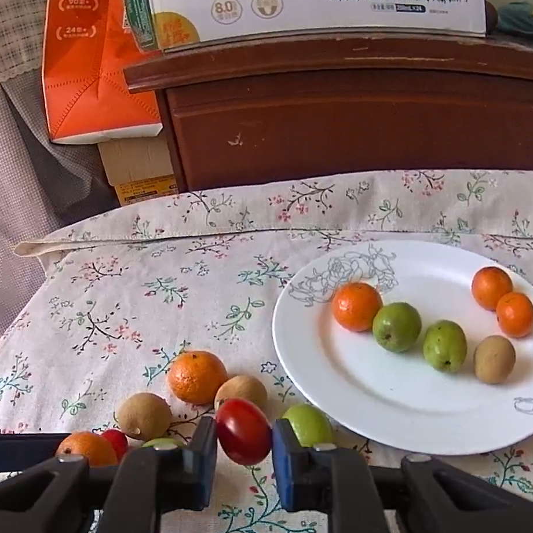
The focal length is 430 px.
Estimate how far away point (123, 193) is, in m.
0.605
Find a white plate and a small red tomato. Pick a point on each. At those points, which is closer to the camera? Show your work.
White plate: pixel (421, 410), depth: about 22.2 cm
Small red tomato: pixel (244, 431), depth: about 13.4 cm
Comparison: 13.4 < 22.2
Closer to the camera: small red tomato
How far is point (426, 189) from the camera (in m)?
0.365
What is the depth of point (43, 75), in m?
0.459
